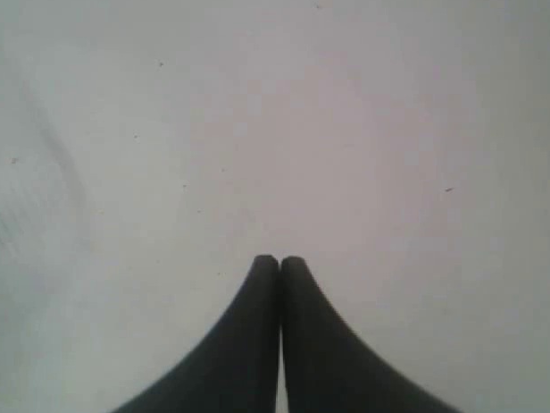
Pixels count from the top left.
Give the 3D distance separating the point at (400, 122) and the point at (177, 316). Use cm.
about 20.0 cm

Pick the nearer of the point at (311, 318) and the point at (280, 91).
the point at (311, 318)

Depth estimate for the point at (525, 92), please. Use cm.
about 29.8 cm

Can you tell how far the point at (359, 186) is from the camera in cm?
about 29.9 cm

Depth estimate for the point at (177, 316), please. Use cm.
about 30.4 cm

